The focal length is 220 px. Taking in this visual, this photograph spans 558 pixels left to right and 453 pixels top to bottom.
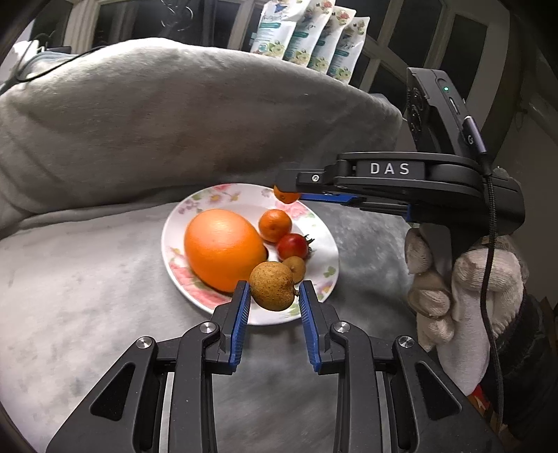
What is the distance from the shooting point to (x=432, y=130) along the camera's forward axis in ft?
0.328

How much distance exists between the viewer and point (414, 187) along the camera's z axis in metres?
0.083

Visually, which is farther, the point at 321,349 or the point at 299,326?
the point at 299,326

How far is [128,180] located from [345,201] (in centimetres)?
23.3

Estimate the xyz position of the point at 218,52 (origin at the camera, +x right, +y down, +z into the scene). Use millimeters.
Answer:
(-60, -190, 162)

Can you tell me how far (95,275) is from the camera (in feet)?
0.502

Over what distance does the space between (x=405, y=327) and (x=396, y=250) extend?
137 mm

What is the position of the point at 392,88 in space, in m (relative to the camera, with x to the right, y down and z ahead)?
(0.888, -1.085, 1.172)

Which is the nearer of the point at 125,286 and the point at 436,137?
the point at 436,137

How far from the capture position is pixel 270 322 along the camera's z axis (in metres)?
0.149

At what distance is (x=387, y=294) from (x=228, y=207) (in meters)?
0.221

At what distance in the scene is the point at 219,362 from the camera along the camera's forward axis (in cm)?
6.4

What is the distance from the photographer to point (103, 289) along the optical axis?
0.484 ft

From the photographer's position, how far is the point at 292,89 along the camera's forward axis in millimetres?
223

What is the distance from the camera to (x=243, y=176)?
11.39 inches

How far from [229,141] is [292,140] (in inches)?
3.74

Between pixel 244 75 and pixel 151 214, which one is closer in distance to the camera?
pixel 244 75

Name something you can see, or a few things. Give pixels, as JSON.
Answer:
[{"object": "dark cable", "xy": [53, 71]}, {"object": "grey plush blanket", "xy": [87, 314]}]
